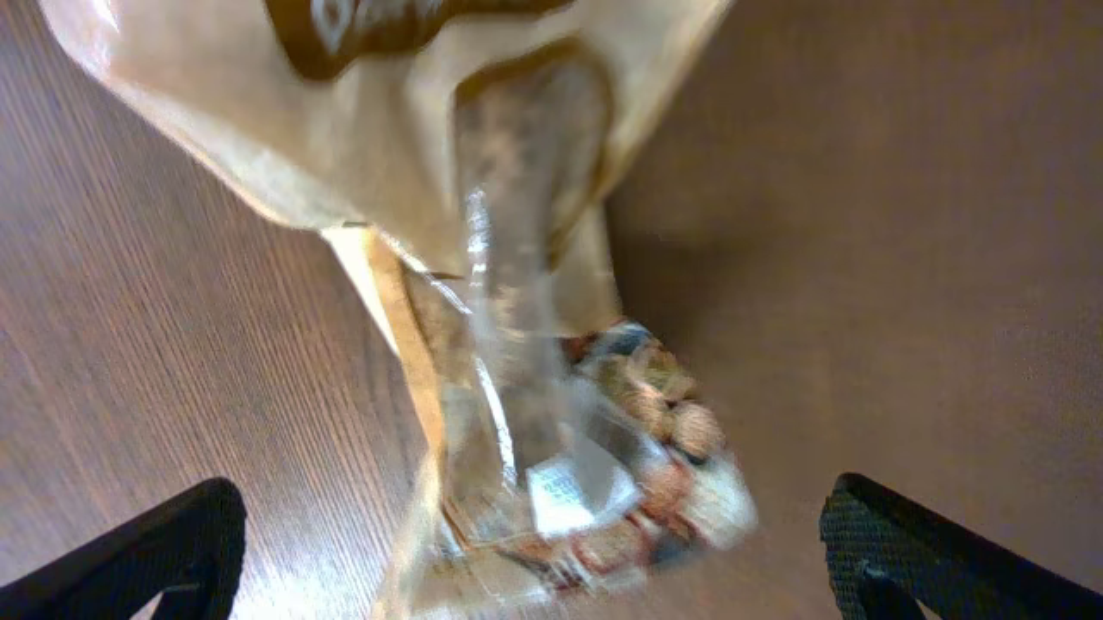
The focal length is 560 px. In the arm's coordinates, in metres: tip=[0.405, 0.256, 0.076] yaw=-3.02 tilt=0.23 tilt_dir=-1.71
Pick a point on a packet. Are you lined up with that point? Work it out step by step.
Packet: pixel (519, 347)
Spot straight below the gripper: (538, 393)
Gap right in the picture: about -0.005 m
Gap up in the picture: about 0.012 m
Picture right, in the arm's axes = (cos(yaw), sin(yaw)) = (cos(-3.02), sin(-3.02)) = (-0.993, -0.121)
Picture up, in the arm's axes = (-sin(yaw), cos(yaw)) = (0.121, -0.993)
Move = gap right * picture right + gap up * picture up = -0.005 * (-0.993, -0.121) + 0.012 * (0.121, -0.993) = (0.006, -0.011) m
New position = tip + move = (0.405, 0.256) + (0.006, -0.011) = (0.411, 0.245) m
Distance to move = sqrt(0.006^2 + (-0.011)^2) = 0.013 m
Lined up (within 0.02 m)? 0.013 < 0.02, so yes
